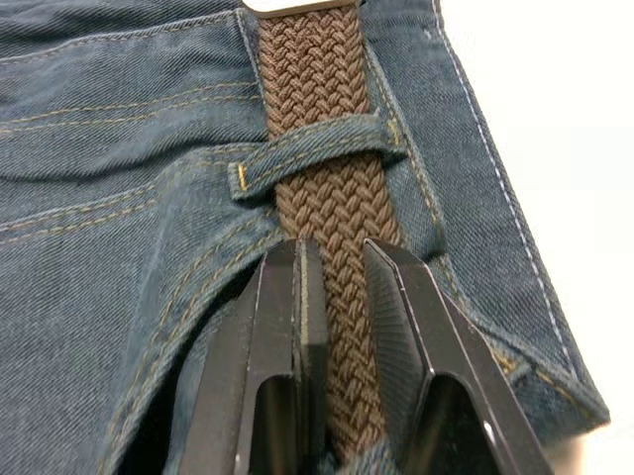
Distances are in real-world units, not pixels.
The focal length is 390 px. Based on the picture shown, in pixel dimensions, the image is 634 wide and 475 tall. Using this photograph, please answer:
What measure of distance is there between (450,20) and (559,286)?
118mm

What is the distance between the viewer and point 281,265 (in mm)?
78

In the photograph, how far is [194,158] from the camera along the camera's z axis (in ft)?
0.395

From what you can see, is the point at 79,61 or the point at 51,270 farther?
the point at 79,61

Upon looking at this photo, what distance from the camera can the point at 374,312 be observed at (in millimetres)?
82

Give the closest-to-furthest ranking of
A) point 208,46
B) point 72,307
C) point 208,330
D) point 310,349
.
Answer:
point 310,349 → point 208,330 → point 72,307 → point 208,46

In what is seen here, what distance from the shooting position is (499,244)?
0.104m

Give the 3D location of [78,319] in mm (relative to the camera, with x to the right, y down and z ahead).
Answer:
(-65, 22, 107)

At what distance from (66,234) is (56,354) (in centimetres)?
3.7

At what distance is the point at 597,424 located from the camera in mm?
73

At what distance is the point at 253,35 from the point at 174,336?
0.361ft

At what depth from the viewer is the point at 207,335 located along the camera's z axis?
0.083 metres

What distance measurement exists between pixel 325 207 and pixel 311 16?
6.5 centimetres

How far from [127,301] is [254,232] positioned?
0.140ft

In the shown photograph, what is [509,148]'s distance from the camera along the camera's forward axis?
0.126 metres

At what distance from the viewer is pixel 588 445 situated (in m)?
0.085

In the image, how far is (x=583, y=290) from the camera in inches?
4.04

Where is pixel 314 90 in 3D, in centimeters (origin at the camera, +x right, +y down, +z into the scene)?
(0.0, -4.3, 11.2)

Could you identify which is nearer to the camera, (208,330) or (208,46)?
(208,330)

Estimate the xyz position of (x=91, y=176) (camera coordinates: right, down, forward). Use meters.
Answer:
(-0.073, -0.020, 0.128)

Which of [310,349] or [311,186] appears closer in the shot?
[310,349]

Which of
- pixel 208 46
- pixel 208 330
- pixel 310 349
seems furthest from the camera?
pixel 208 46

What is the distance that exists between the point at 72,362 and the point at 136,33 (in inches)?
4.84
